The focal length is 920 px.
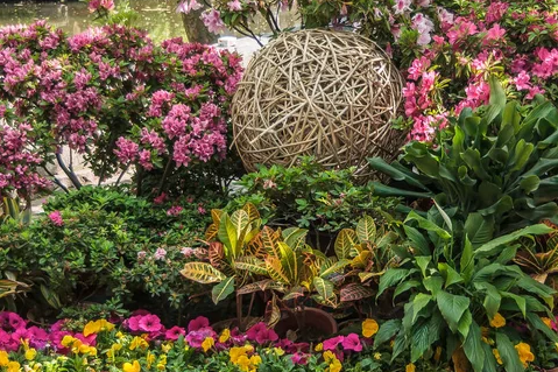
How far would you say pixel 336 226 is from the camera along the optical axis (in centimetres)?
493

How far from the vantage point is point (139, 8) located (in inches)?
1013

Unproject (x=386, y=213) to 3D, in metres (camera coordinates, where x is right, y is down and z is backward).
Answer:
(0.56, 0.15, -4.82)

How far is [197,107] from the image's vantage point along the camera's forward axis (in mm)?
5784

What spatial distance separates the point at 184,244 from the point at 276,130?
2.98 ft

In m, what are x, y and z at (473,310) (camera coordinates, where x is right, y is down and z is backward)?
(0.90, 0.58, -4.27)

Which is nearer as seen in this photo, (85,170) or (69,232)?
(69,232)

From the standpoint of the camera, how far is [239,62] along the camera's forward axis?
623 cm

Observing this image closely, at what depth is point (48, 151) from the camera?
219 inches

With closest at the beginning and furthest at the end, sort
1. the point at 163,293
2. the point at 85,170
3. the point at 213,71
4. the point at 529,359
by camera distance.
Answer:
1. the point at 529,359
2. the point at 163,293
3. the point at 213,71
4. the point at 85,170

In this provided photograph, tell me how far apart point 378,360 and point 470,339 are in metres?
0.47

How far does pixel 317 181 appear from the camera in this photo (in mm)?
5078

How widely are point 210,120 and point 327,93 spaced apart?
0.81 meters

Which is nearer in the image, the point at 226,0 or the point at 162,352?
the point at 162,352

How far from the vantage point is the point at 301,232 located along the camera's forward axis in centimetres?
483

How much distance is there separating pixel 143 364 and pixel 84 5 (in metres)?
23.7

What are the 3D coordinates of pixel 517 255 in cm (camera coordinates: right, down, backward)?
(120, 35, -464)

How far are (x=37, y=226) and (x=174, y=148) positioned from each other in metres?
1.01

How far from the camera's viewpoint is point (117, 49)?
5929 millimetres

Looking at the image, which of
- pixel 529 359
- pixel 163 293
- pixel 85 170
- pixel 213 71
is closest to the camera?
pixel 529 359

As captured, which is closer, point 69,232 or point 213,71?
point 69,232

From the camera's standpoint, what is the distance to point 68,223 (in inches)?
193

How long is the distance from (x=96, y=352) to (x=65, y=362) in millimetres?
147
